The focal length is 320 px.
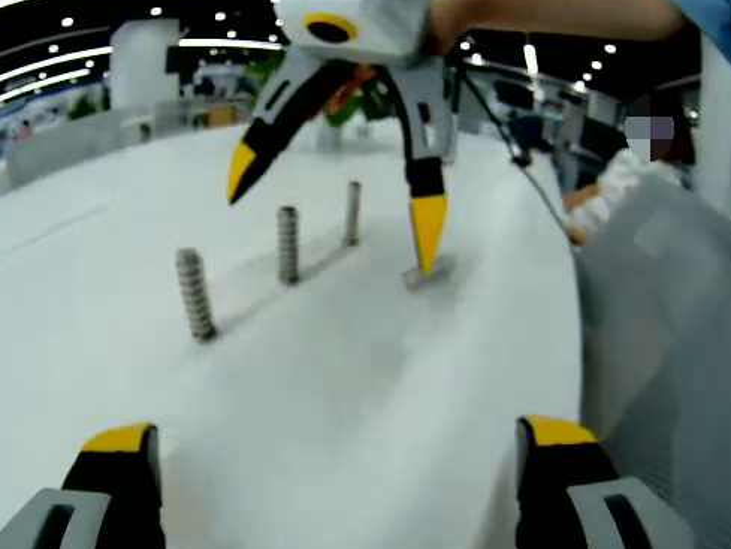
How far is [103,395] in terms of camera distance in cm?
12.1

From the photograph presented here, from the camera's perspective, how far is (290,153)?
2.074 ft

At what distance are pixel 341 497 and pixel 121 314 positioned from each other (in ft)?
0.622

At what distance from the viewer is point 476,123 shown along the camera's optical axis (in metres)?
4.480

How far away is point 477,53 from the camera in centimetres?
408.1

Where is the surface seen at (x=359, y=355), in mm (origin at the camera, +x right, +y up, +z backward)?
(-3, -47, -181)

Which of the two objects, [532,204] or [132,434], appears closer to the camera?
[132,434]

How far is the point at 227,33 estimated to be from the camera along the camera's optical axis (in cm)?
400.9

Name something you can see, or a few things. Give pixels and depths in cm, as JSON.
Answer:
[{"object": "bare pin", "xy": [353, 211], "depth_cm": 28.1}]

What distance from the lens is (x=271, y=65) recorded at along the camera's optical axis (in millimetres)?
613

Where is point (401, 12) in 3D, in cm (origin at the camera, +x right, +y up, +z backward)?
(2.1, 12.5, -11.4)

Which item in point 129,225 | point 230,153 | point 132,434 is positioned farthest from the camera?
point 230,153

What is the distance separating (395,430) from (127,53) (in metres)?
5.531

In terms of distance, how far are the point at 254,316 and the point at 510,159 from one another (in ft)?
3.474

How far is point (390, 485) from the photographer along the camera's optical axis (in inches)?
4.53

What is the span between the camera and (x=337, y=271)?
254 millimetres

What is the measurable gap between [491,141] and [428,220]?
5.058 feet

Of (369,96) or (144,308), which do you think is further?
(369,96)
